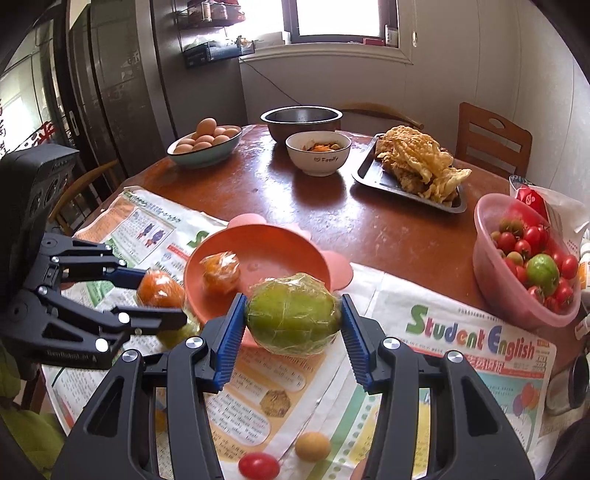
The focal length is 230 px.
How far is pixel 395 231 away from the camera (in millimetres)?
278

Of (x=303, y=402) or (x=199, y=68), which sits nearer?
(x=303, y=402)

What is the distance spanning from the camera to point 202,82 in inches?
30.34

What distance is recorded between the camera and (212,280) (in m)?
0.203

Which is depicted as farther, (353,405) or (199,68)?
(199,68)

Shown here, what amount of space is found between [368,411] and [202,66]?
46.84 inches

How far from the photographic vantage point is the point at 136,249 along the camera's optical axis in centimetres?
28.4

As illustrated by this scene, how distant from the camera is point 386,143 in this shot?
419 millimetres

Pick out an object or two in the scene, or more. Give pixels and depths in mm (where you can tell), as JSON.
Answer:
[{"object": "wrapped green fruit", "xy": [293, 314], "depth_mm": 97}, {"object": "steel bowl", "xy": [301, 120]}, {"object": "white bowl", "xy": [319, 151]}, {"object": "egg bowl", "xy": [205, 144], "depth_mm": 421}]

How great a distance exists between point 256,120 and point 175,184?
966 millimetres

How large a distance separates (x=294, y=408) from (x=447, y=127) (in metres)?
1.260

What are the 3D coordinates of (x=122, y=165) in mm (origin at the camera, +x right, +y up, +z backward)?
(-944, 435, -942)

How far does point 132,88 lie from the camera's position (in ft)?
1.855

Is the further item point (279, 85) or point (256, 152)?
point (279, 85)

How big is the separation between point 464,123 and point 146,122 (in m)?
1.306

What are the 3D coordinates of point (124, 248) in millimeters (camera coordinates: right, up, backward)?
(-267, -8, -288)

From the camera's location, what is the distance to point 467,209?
0.995ft

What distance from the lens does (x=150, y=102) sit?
593 mm
